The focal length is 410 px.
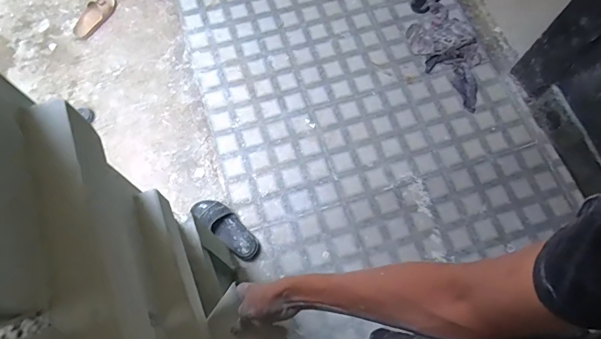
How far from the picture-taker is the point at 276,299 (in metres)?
0.58

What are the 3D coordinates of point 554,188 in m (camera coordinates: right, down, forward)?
(0.952, 0.072, 1.530)

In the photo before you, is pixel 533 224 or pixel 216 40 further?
pixel 216 40

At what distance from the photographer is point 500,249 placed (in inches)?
57.35

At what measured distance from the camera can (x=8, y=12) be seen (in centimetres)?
174.6

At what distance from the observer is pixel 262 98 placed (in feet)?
5.43

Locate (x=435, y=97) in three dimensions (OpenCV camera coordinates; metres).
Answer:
(0.555, -0.296, 1.682)

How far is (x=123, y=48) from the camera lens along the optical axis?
170.2 centimetres

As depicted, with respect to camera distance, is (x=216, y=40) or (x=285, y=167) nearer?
(x=285, y=167)

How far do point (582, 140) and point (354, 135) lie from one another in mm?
813

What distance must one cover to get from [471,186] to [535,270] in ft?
4.29

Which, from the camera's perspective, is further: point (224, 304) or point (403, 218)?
point (403, 218)

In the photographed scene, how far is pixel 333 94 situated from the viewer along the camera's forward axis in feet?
5.62

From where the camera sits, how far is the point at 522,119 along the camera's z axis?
1.65m

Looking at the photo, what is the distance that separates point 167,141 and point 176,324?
1141mm

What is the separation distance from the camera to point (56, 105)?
14.13 inches

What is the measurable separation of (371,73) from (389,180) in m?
0.47

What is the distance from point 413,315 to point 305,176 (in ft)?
3.62

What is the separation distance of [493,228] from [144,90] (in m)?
1.44

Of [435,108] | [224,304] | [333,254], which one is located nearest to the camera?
[224,304]

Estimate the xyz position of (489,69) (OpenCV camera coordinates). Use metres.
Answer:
(0.806, -0.423, 1.740)

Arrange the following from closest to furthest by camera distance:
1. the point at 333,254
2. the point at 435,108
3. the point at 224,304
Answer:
1. the point at 224,304
2. the point at 333,254
3. the point at 435,108

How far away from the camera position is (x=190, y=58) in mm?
1699
